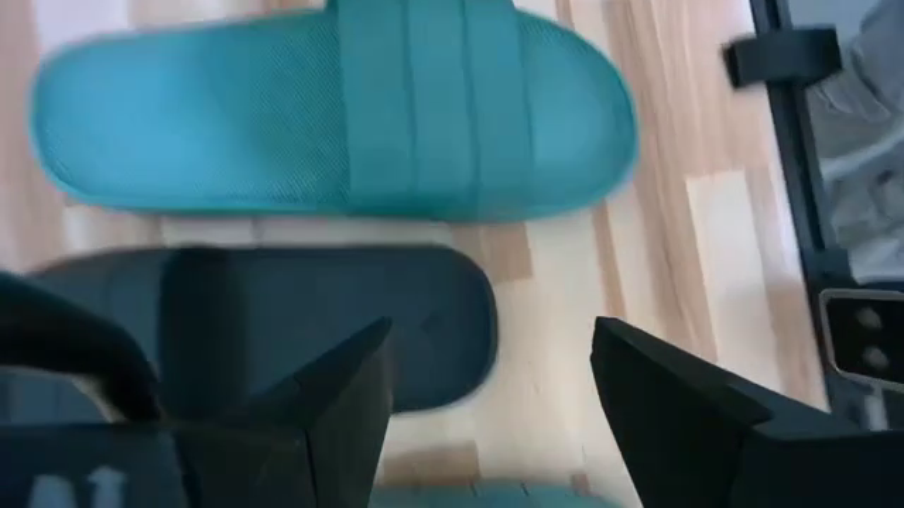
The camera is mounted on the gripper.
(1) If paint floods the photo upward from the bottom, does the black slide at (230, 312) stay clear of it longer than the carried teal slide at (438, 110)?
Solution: No
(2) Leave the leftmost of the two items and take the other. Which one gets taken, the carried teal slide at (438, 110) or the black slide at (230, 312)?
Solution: The carried teal slide
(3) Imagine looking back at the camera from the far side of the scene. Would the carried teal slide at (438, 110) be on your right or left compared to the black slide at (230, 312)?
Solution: Left
